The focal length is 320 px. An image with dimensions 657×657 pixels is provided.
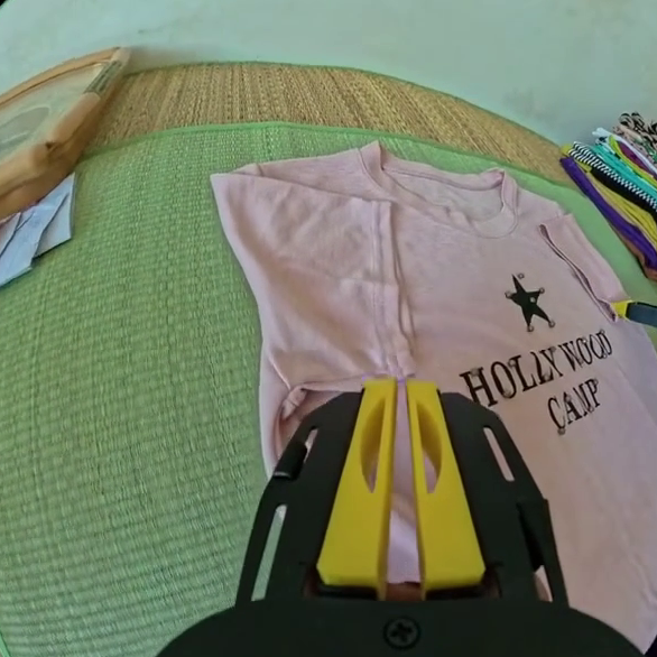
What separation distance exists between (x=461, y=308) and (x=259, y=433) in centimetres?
24.5

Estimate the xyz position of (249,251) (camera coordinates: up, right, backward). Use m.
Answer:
(0.076, -0.078, -0.309)

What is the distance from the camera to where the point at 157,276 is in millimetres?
280

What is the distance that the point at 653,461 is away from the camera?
0.915 feet

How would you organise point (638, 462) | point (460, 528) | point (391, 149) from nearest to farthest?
1. point (460, 528)
2. point (638, 462)
3. point (391, 149)

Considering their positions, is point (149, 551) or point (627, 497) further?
point (627, 497)

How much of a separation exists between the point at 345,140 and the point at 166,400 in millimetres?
426

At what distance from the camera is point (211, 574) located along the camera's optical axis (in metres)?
0.171

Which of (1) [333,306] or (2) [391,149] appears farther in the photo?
(2) [391,149]

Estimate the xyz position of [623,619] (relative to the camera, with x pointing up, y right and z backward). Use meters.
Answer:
(-0.353, 0.358, -0.152)

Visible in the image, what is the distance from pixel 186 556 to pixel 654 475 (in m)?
0.608

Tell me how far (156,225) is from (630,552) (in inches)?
27.27

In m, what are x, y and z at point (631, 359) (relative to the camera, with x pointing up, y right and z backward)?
(-0.024, 0.508, -0.370)

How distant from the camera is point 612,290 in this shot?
43.5cm

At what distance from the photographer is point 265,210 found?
34.1 cm

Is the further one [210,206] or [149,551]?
[210,206]

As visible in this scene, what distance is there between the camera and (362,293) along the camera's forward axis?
0.312m

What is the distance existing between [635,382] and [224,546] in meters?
0.604

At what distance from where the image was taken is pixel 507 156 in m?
0.609

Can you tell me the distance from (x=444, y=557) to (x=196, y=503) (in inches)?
7.87

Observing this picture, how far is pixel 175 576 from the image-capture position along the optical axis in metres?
0.165

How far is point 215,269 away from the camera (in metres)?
0.294

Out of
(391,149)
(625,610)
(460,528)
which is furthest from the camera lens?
(391,149)
